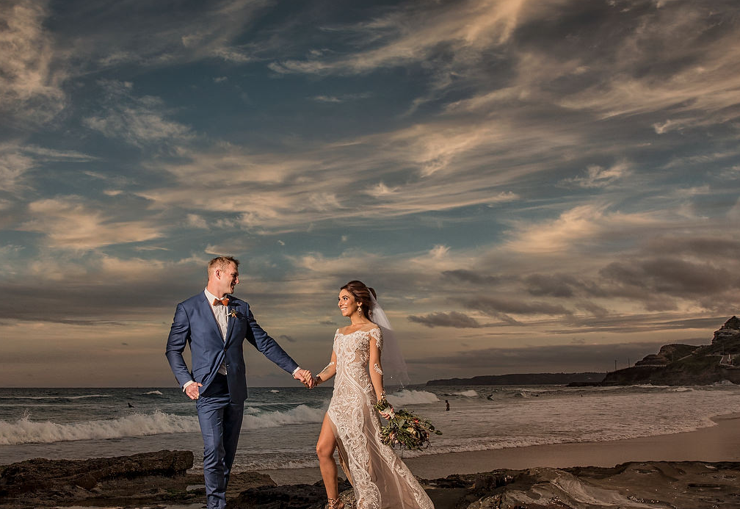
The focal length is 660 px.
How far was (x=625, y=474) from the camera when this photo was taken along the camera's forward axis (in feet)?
28.4

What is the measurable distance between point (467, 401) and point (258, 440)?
40474 mm

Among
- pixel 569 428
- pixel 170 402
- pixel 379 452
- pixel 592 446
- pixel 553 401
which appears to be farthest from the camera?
pixel 170 402

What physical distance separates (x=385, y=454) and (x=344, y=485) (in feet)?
14.5

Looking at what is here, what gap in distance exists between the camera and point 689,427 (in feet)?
69.9

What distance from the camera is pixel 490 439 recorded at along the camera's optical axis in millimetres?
17957

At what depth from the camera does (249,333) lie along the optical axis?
23.0ft

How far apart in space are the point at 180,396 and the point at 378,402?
70404mm

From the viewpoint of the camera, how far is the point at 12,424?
22.6 meters

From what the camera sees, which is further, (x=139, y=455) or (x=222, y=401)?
(x=139, y=455)

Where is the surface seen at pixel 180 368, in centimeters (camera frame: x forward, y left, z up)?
(655, 187, -114)

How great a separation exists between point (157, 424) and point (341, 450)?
2290cm

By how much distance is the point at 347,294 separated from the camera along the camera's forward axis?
264 inches

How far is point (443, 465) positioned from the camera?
1279 centimetres

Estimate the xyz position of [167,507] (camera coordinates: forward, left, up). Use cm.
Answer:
(875, 270, -337)

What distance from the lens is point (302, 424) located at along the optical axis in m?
29.3

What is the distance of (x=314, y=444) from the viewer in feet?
60.7

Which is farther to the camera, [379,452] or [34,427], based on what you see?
[34,427]

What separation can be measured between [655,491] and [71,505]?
7435 mm

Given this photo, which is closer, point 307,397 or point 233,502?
point 233,502

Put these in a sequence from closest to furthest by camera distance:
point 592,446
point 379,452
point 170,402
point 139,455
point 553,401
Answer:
1. point 379,452
2. point 139,455
3. point 592,446
4. point 553,401
5. point 170,402

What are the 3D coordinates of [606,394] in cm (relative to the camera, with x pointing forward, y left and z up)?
(6705, -2415, -1443)

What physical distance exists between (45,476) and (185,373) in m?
6.52
